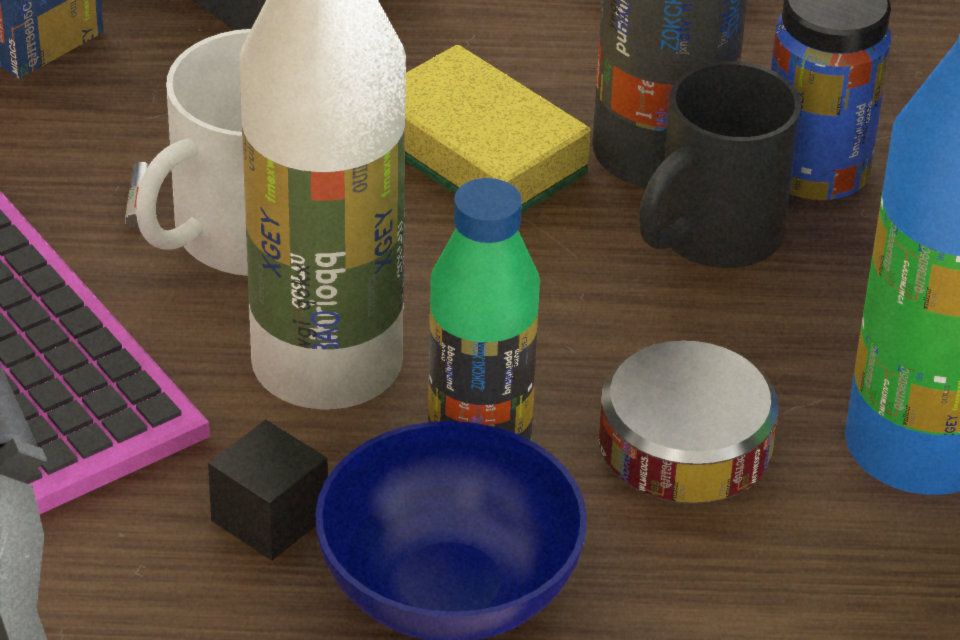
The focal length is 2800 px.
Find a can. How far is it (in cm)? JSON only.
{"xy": [687, 422], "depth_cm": 132.6}
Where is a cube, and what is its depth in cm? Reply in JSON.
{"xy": [267, 488], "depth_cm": 128.1}
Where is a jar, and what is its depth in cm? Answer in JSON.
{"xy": [834, 89], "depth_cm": 144.9}
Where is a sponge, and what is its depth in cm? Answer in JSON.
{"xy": [489, 129], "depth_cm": 149.5}
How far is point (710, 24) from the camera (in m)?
1.442
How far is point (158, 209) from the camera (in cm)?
148.8
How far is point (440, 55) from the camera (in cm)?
154.2
